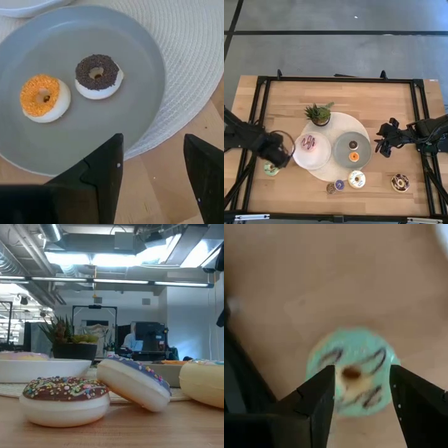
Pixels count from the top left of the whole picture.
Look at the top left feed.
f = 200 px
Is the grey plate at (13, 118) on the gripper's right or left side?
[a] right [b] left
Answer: [b] left
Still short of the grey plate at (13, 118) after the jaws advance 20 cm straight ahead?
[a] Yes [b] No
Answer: [b] No
